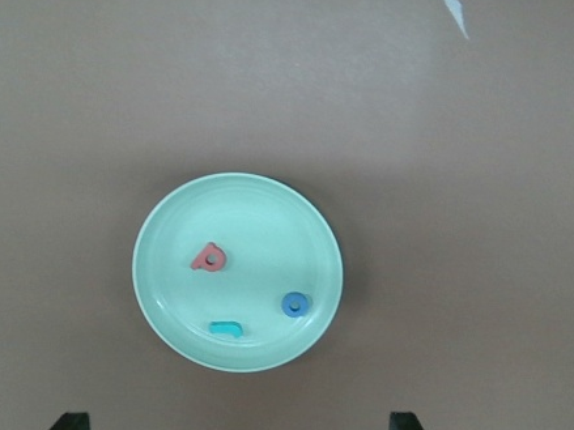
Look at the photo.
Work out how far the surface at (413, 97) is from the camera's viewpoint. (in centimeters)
about 46.7 cm
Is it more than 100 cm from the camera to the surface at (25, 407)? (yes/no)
no
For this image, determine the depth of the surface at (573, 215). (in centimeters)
about 48.6 cm
